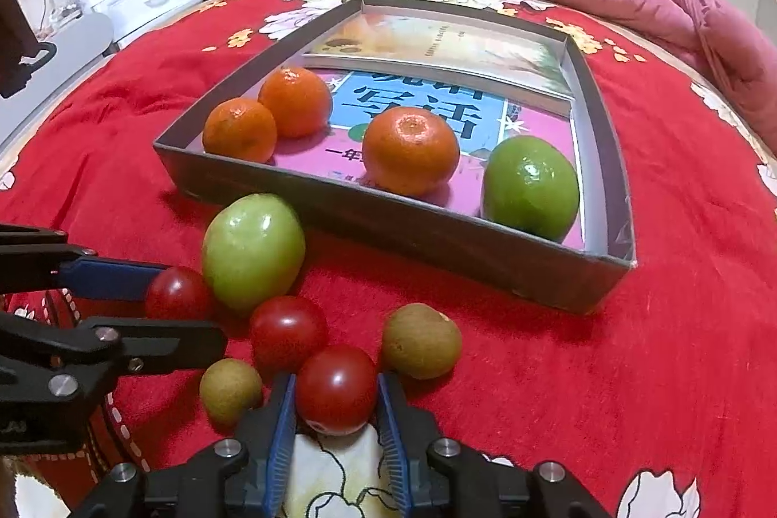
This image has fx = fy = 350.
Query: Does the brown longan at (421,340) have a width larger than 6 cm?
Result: No
